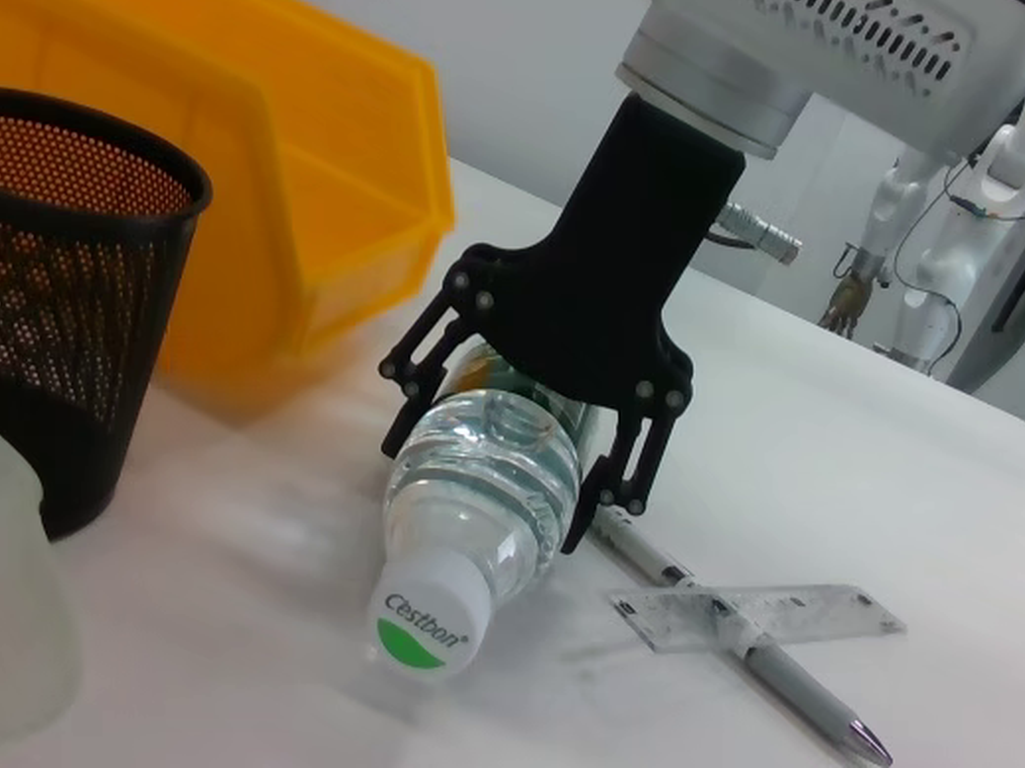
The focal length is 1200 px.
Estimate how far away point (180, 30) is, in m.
0.542
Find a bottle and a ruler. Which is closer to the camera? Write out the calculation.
Bottle: at (486, 482), depth ≈ 36.1 cm
Ruler: at (763, 618), depth ≈ 44.7 cm
Compare the depths: 36.1 < 44.7
Closer to the camera: bottle
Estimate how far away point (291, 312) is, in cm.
41.0
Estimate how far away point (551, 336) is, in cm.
39.0
